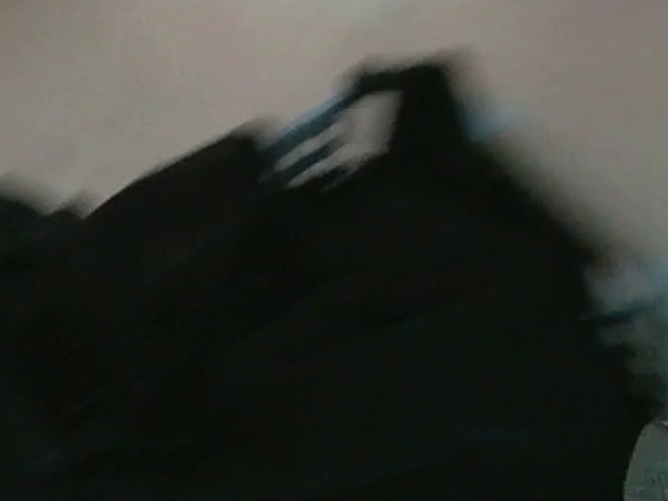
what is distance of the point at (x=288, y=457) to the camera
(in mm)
222
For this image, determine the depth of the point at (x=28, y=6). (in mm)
625
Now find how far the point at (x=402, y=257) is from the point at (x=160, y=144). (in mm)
258
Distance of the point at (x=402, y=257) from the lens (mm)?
272
